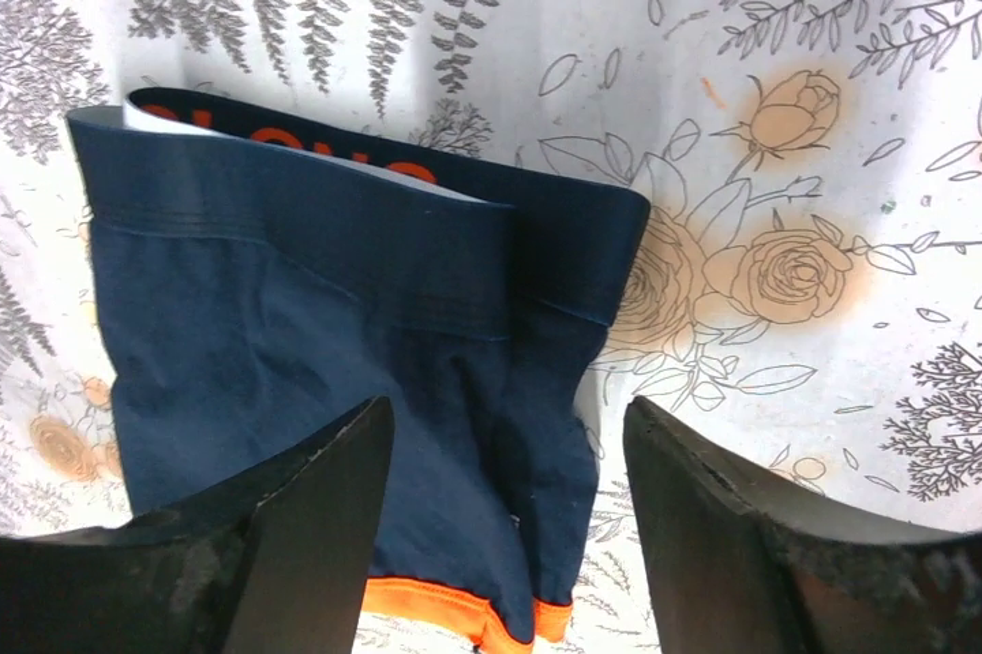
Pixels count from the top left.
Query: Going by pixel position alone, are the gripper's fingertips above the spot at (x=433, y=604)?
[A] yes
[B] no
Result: A
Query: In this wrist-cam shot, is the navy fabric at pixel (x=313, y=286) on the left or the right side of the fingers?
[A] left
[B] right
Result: A
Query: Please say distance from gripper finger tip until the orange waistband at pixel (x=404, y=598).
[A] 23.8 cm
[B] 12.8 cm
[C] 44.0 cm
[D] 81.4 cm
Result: B
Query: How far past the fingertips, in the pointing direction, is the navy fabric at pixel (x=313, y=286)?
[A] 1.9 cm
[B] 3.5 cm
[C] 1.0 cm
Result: B
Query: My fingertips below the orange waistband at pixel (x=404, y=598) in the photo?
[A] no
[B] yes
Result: A
